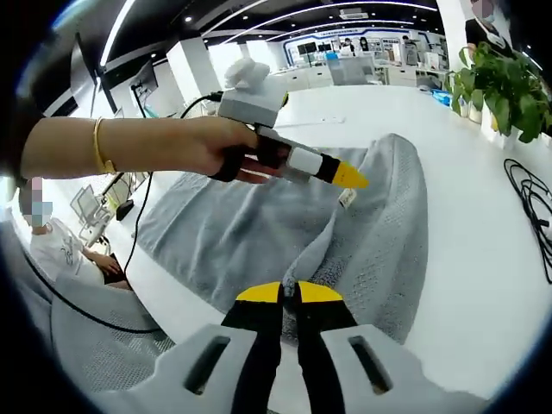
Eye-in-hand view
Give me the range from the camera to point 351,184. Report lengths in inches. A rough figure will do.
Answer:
Estimated at 7 in.
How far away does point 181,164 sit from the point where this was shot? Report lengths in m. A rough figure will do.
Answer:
I'd say 0.15 m.
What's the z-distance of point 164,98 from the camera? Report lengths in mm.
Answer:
Approximately 3239 mm.
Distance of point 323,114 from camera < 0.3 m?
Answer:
no
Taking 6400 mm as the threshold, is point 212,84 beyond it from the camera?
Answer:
no
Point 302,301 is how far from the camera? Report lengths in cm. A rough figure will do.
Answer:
About 8 cm from the camera.
